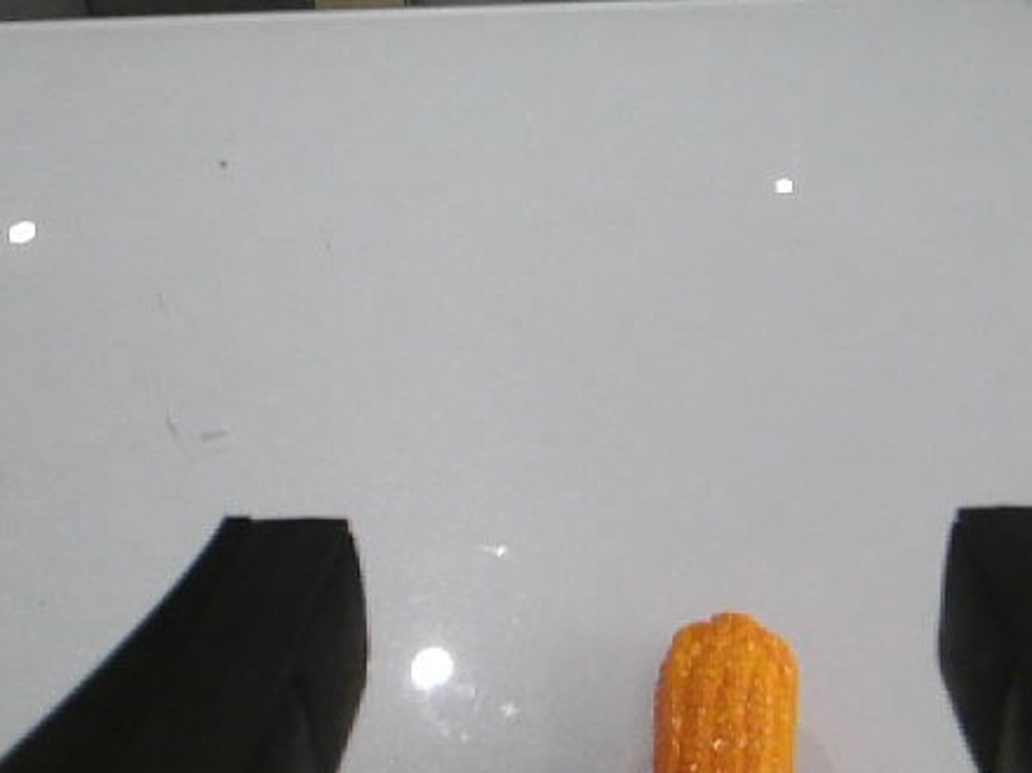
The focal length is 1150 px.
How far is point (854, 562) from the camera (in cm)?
45.4
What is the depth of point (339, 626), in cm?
10.4
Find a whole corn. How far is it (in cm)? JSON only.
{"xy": [725, 694], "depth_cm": 36.7}
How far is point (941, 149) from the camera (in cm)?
65.4
